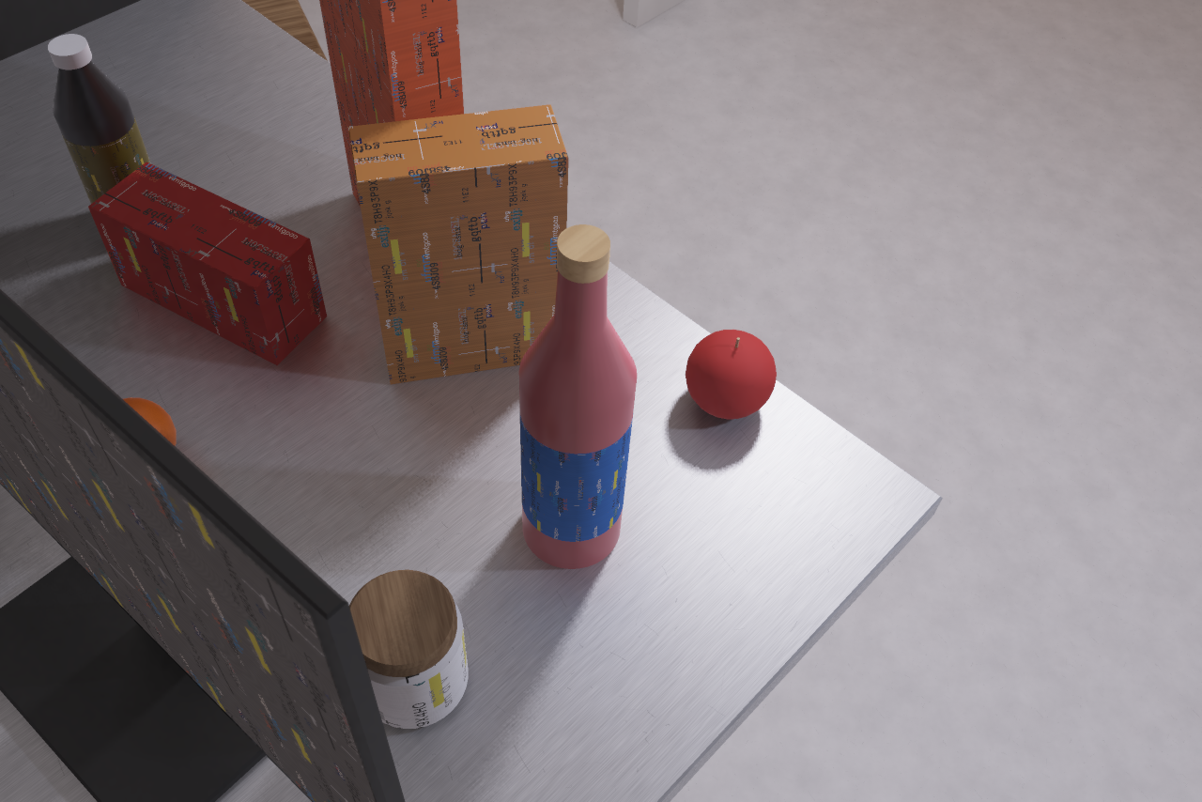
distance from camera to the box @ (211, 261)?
34.8 in
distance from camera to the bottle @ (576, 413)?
27.1 in
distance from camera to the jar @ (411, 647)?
27.1 in
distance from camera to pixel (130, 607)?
26.0 in
